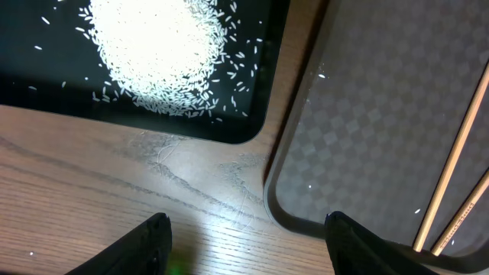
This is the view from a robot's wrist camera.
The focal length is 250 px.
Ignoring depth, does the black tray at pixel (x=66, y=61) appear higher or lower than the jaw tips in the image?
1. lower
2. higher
2.
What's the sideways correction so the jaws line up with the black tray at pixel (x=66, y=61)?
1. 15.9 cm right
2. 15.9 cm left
2.
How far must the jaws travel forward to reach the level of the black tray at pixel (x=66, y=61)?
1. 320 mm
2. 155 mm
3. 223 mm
2.
